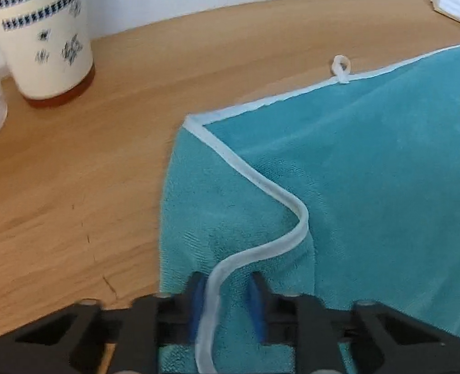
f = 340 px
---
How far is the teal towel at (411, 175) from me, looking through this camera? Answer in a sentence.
The photo places the teal towel at (411, 175) at a depth of 241 millimetres.
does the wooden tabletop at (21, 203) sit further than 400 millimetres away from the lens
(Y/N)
N.
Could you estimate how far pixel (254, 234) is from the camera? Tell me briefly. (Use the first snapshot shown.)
Looking through the camera, pixel (254, 234) is about 200 millimetres away.
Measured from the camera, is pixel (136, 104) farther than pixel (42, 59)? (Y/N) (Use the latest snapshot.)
Y.
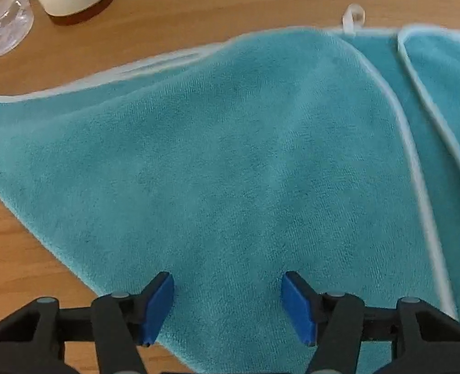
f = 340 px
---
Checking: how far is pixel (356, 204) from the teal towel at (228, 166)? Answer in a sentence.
The actual distance between pixel (356, 204) and the teal towel at (228, 166) is close to 75 millimetres.
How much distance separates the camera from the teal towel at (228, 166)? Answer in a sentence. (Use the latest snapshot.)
Measured from the camera, the teal towel at (228, 166) is 194 millimetres away.
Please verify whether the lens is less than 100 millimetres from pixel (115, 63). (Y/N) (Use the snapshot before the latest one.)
N.
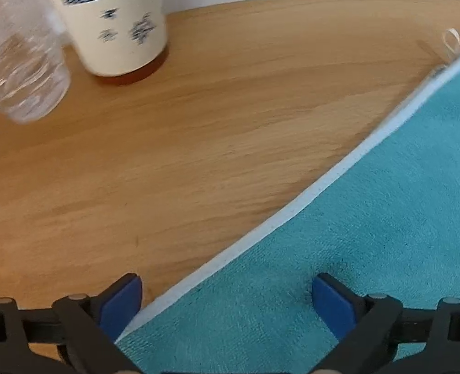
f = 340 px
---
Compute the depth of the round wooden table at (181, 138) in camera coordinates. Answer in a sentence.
The camera sees the round wooden table at (181, 138) at a depth of 247 millimetres.
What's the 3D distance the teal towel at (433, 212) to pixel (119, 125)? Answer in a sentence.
From the teal towel at (433, 212) to pixel (119, 125) it is 243 millimetres.
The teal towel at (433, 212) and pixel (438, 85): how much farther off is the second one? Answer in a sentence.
The camera's distance to pixel (438, 85) is greater than its distance to the teal towel at (433, 212) by 34 millimetres.
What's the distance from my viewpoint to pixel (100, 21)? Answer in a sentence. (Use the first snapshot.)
Relative to the camera, pixel (100, 21) sits at a depth of 291 millimetres.
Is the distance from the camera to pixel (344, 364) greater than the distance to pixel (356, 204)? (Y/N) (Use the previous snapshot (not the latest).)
N.
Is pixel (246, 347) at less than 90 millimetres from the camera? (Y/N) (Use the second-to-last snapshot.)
N.
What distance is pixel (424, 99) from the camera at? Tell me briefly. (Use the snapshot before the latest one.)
Pixel (424, 99) is at a depth of 210 millimetres.
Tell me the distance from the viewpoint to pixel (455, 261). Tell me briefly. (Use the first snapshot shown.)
Measured from the camera, pixel (455, 261) is 204 millimetres away.
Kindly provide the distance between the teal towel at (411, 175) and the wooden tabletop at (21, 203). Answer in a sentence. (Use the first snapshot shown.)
Measured point to point, the teal towel at (411, 175) and the wooden tabletop at (21, 203) are 288 millimetres apart.
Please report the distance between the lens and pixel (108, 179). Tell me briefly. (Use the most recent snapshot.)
In camera coordinates, pixel (108, 179) has a depth of 235 millimetres.
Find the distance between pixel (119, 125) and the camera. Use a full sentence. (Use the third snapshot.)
The distance between the camera and pixel (119, 125) comes out to 254 millimetres.
